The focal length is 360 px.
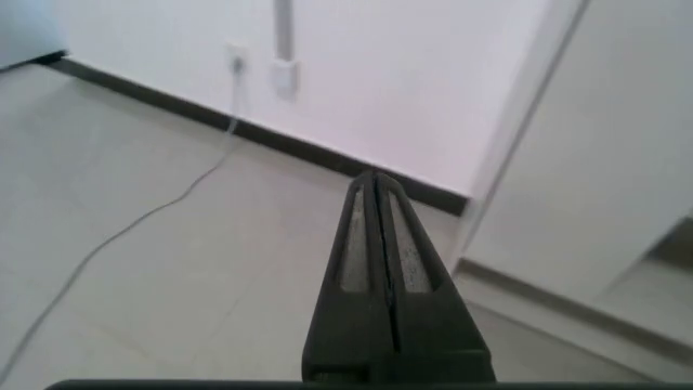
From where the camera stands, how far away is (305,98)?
747 millimetres

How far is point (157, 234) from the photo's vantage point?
693 millimetres

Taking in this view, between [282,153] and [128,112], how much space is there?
44.2 cm

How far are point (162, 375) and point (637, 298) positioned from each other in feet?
2.398

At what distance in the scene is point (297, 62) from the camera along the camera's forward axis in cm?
70.3

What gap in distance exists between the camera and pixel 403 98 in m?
0.664

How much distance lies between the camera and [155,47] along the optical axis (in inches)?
32.54

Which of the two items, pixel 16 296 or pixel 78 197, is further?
pixel 78 197

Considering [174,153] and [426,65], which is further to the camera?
[174,153]

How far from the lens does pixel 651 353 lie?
1.933 feet

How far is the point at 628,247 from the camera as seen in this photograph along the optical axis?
0.445 meters

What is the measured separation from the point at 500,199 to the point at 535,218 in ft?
0.175

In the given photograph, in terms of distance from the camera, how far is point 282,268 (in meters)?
0.658

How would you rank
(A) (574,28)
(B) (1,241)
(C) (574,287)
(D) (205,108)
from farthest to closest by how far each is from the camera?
(D) (205,108) > (B) (1,241) > (C) (574,287) > (A) (574,28)

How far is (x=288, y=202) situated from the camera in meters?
0.762

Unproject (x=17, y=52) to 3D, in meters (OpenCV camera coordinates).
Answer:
(-0.940, -0.422, 1.000)

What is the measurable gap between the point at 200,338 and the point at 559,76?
1.993 feet

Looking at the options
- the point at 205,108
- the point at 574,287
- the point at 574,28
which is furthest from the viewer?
the point at 205,108

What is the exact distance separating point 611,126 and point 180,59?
0.844 m

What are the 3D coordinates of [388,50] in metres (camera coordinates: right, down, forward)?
(0.076, -0.264, 0.622)

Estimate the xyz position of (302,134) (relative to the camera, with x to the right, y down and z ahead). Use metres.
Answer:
(-0.098, -0.149, 0.811)

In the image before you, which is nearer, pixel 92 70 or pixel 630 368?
pixel 630 368

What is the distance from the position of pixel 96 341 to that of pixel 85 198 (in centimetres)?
32.8
